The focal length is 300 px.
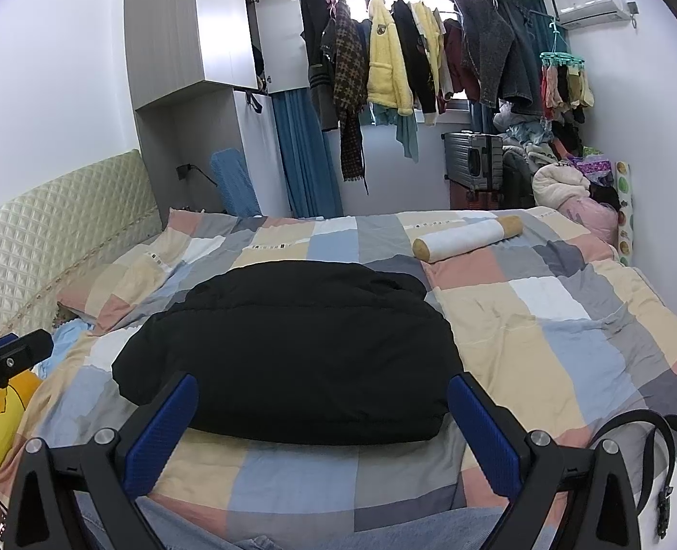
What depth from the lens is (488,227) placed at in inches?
32.16

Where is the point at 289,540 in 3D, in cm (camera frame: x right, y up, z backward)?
(-5.3, -31.5, -24.4)

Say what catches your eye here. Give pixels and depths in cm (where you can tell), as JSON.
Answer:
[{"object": "black looped strap", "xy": [648, 448]}, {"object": "jacket", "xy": [287, 351], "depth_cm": 35.7}]

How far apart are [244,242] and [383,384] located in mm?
891

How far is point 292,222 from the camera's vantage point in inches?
48.54

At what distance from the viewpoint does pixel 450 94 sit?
4.885 feet

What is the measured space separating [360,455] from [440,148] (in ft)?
8.275

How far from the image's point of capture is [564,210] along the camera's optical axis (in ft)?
4.652

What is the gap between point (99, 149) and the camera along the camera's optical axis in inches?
39.35

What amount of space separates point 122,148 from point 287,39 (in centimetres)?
153.2

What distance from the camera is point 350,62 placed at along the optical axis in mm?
1169

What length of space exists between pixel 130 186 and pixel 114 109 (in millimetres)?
485

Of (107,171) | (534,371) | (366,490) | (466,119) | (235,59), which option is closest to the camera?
(366,490)

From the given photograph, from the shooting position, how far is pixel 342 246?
3.099 feet

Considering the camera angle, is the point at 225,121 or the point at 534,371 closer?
the point at 534,371

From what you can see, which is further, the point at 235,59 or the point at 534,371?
the point at 235,59

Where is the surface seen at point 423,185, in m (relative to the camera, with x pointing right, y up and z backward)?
(0.763, 0.799, -2.484)

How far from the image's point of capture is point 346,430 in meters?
0.323
